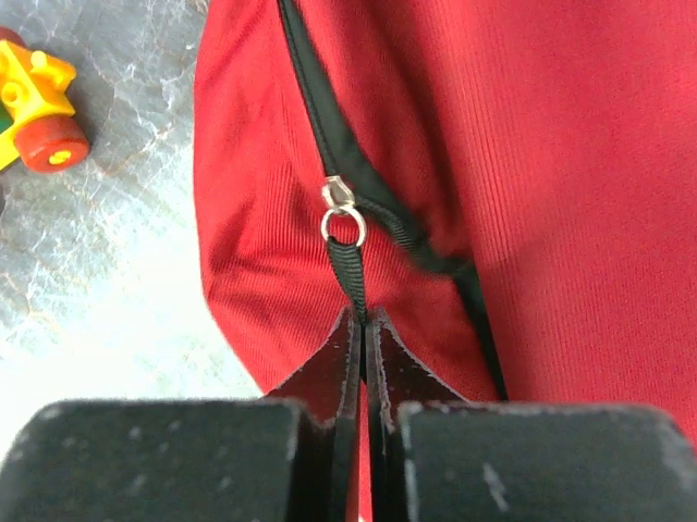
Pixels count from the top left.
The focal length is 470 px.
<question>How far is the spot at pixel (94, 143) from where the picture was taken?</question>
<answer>230 mm</answer>
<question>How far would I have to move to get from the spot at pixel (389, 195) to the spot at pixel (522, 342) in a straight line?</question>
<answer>57 mm</answer>
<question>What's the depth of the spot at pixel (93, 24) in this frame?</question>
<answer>226 mm</answer>
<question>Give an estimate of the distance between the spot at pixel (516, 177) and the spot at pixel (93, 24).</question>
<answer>213 mm</answer>
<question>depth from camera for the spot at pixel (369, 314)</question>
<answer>135 mm</answer>
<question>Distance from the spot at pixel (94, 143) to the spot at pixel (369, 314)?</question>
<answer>175 mm</answer>
